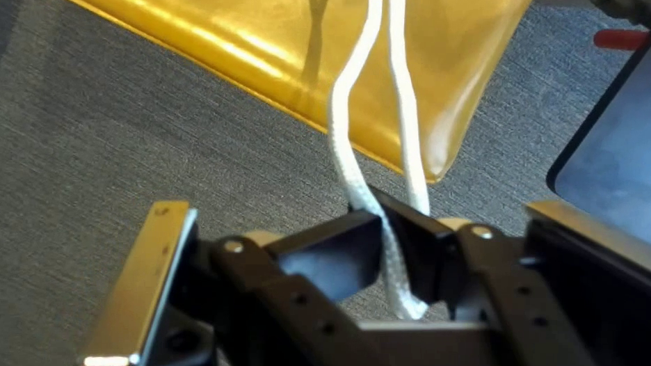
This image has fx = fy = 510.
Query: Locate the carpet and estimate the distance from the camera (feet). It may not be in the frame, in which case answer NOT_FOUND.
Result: x=76, y=151, 4.2 ft
